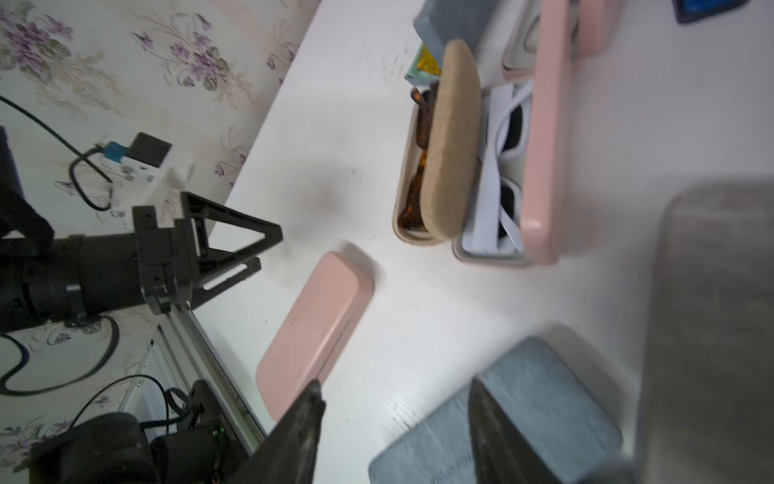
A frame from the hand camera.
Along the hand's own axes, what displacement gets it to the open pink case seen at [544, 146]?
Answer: 89 mm to the right, then 63 mm up, then 100 mm forward
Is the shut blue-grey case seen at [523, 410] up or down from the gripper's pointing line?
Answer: down
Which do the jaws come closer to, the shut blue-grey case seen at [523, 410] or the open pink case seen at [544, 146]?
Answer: the shut blue-grey case
